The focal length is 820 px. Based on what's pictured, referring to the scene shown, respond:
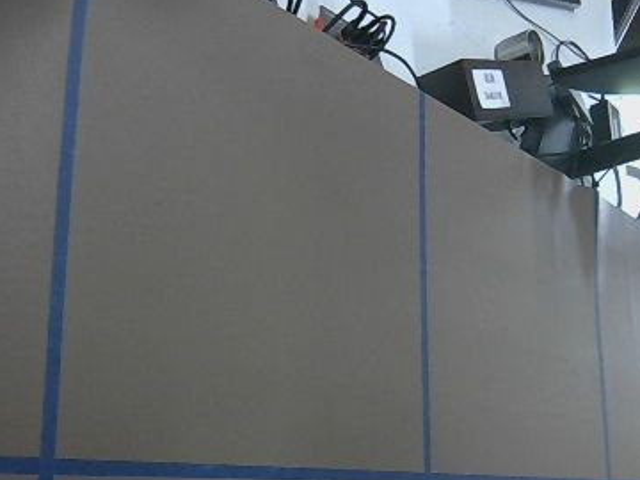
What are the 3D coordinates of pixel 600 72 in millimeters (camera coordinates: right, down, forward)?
(345, -206, 1041)

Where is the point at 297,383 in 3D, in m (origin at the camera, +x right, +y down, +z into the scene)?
(-0.018, 0.115, 0.658)

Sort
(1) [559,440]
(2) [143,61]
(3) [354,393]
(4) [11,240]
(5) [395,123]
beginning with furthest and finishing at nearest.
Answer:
1. (1) [559,440]
2. (5) [395,123]
3. (3) [354,393]
4. (2) [143,61]
5. (4) [11,240]

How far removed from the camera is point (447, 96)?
41.64 inches

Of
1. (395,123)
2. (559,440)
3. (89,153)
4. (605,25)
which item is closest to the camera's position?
(89,153)

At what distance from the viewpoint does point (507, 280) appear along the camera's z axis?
0.943m

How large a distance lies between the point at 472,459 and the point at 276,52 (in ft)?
1.432

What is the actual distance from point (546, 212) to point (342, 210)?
403 millimetres

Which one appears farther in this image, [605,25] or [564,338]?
[605,25]

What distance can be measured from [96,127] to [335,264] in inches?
9.72

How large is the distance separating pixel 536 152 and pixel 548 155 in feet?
0.096

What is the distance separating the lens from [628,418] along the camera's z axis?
1117 millimetres

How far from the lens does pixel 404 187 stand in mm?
824

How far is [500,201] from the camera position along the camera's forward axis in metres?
0.964

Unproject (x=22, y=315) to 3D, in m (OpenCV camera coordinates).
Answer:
(-0.180, 0.046, 0.495)

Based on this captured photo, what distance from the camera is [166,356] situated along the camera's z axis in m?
0.567

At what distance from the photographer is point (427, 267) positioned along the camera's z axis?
0.829m

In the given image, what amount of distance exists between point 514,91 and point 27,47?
0.747 meters

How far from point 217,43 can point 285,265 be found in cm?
18.5

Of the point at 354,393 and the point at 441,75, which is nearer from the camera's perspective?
the point at 354,393

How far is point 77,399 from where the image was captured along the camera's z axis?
510mm

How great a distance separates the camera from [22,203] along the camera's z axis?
51.2 centimetres
